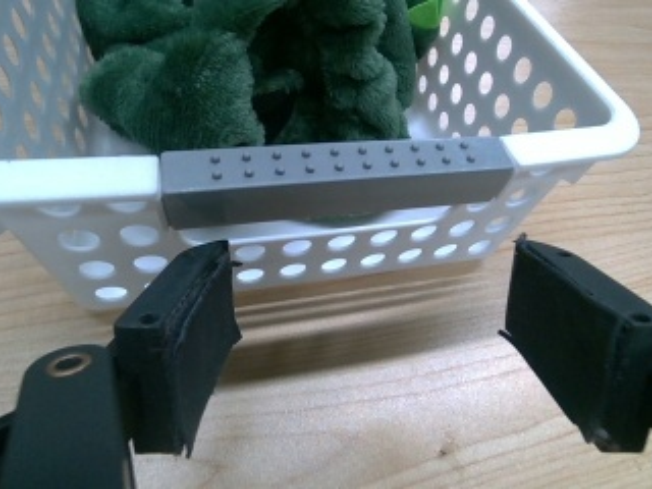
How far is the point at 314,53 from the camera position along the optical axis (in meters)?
0.158

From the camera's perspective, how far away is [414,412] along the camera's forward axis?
14.2 centimetres

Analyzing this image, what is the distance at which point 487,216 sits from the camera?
146 millimetres

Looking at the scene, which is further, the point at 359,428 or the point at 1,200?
the point at 359,428

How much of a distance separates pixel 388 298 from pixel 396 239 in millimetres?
30

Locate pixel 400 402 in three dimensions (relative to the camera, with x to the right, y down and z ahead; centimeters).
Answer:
(2.4, 5.1, 14.4)

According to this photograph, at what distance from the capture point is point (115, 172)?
0.089 meters

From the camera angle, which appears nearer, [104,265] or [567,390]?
[567,390]

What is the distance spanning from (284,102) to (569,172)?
3.82 inches

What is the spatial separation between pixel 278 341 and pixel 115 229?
68mm

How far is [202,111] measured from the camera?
12.7cm

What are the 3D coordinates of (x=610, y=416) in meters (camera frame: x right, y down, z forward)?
(0.046, 0.028, 0.071)

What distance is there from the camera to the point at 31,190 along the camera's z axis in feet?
0.274

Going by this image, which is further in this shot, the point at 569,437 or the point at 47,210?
the point at 569,437

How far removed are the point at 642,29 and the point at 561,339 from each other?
14.39 inches

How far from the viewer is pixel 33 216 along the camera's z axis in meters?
0.094

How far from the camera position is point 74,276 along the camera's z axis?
12.1cm

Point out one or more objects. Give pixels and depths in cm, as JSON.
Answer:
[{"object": "green cloth", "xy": [200, 82], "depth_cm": 12.4}]
